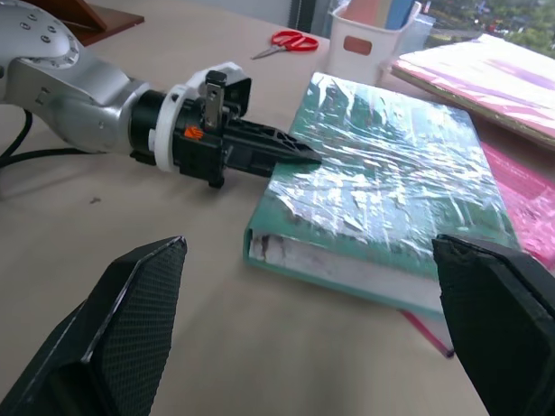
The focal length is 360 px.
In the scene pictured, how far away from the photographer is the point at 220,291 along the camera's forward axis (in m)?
0.233

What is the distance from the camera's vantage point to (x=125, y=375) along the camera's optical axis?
0.213 feet

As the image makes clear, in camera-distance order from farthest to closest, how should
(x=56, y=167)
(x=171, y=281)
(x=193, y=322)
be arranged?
(x=56, y=167), (x=193, y=322), (x=171, y=281)

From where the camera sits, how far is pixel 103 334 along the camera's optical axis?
5.9 centimetres

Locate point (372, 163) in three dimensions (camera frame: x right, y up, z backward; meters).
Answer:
(0.067, 0.031, -0.251)

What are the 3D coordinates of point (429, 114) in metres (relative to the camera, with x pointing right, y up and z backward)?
(0.141, 0.087, -0.330)

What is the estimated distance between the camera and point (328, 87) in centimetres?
34.0

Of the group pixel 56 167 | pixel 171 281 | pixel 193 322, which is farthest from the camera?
pixel 56 167

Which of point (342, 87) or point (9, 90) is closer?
point (9, 90)

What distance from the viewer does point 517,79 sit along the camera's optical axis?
44.4 centimetres

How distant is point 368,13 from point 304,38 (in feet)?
0.625

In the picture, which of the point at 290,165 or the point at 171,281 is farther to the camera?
the point at 290,165

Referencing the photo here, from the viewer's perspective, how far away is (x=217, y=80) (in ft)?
0.743

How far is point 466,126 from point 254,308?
9.94 inches

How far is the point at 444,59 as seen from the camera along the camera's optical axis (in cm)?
47.2

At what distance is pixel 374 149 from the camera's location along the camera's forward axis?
10.42 inches

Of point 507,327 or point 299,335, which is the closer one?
point 507,327

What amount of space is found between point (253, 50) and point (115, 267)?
0.574 m

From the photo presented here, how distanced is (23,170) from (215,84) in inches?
7.60

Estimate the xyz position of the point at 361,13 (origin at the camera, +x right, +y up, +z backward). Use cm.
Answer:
(11.0, 25.5, -46.5)

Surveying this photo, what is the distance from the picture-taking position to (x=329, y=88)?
1.103 feet

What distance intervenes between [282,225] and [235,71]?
14.1 centimetres

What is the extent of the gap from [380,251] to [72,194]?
0.792 ft
